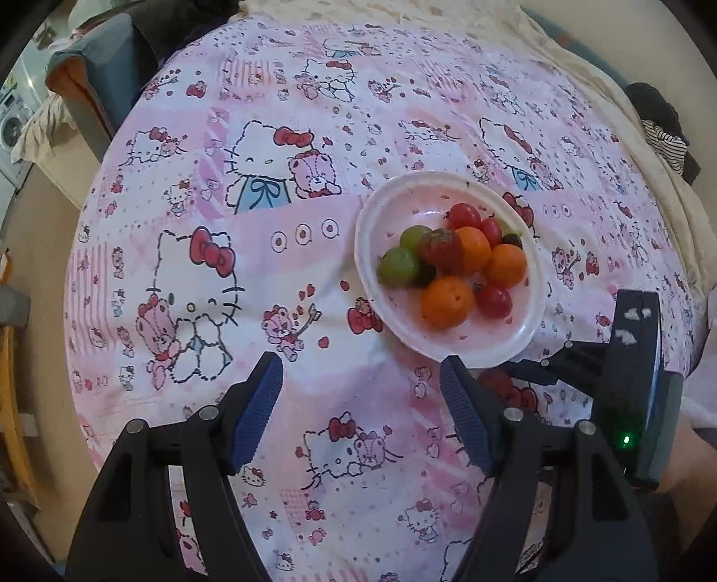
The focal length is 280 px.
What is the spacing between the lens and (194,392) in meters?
0.16

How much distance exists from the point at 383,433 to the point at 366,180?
0.750ft

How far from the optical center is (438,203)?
0.28 m

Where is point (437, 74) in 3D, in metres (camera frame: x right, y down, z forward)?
(0.135, -0.375, 0.364)

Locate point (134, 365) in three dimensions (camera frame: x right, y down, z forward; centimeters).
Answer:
(-18.9, 6.6, 16.6)

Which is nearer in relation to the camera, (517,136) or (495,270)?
(495,270)

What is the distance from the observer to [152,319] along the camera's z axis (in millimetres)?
177

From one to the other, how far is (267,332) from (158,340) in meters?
0.10

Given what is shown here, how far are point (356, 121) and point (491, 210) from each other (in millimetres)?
190

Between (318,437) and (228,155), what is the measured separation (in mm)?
273

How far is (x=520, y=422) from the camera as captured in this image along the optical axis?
68 millimetres

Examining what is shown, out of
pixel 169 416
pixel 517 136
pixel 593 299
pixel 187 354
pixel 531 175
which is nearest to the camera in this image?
pixel 169 416

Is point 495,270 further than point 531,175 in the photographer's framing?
No

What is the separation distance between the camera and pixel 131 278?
6.92 inches

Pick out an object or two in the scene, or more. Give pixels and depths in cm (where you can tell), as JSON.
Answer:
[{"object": "pink patterned cloth", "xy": [268, 223], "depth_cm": 22.5}, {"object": "chair", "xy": [98, 80]}, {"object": "white plate", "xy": [529, 323], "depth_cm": 22.5}, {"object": "cream cloth", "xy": [628, 112]}, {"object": "washing machine", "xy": [14, 125]}]

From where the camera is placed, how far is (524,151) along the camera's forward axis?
1.047 feet

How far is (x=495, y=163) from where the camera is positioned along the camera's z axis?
28.5 cm

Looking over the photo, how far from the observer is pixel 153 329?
0.583 ft
